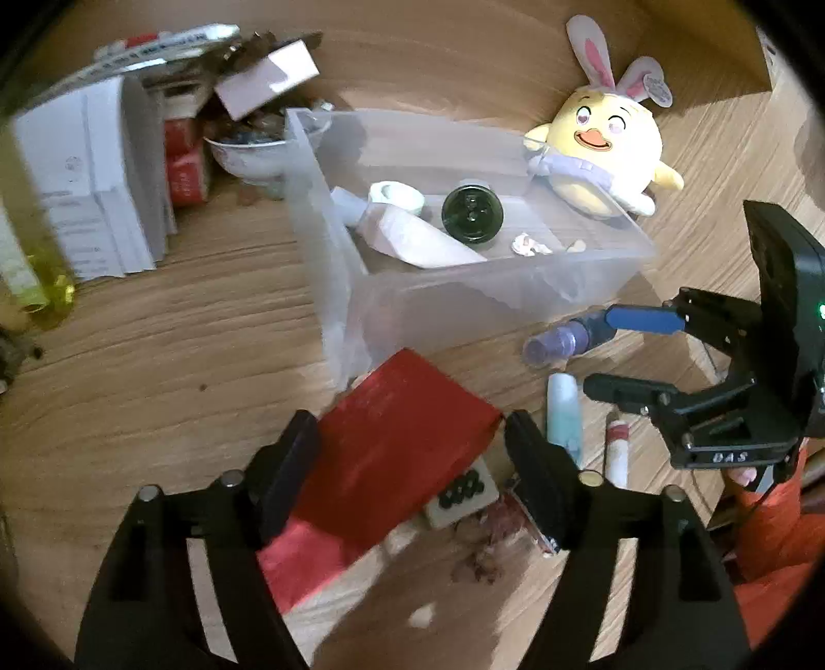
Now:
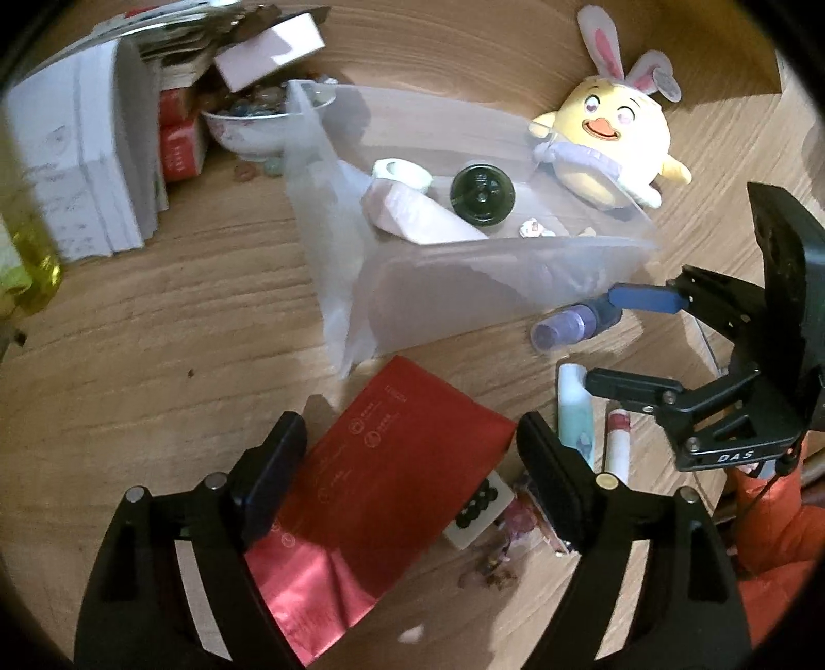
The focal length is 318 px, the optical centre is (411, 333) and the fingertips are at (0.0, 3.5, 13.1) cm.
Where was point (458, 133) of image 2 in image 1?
[453, 151]
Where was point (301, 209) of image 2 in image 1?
[302, 232]
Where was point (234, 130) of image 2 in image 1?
[236, 157]
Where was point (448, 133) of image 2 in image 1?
[444, 151]
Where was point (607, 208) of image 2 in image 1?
[601, 218]
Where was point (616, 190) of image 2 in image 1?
[608, 201]
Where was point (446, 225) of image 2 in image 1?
[437, 245]
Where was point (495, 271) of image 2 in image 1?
[487, 287]
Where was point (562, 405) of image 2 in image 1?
[550, 412]
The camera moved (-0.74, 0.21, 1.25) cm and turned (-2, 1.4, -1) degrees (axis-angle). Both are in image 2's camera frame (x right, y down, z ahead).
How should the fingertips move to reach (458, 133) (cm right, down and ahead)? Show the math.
In image 1: (453, 151)
Lens distortion: too large to triangulate
Depth by eye ~ 22.0 cm
Right of the camera ~ 3.8 cm
Down from the camera ~ -16.3 cm
Offset = (right, down, depth) - fingertips = (3.8, -16.3, 22.0) - (0.0, 3.5, 13.1) = (3.8, -19.8, 8.9) cm
Would closing now pinch that exact spot? no
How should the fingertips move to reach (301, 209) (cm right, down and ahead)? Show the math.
In image 1: (302, 232)
Lens distortion: too large to triangulate
Depth by eye ~ 15.9 cm
Right of the camera ~ -6.1 cm
Down from the camera ~ -6.9 cm
Offset = (right, down, depth) - fingertips = (-6.1, -6.9, 15.9) - (0.0, 3.5, 13.1) = (-6.1, -10.4, 2.8) cm
Would closing now pinch that exact spot? no
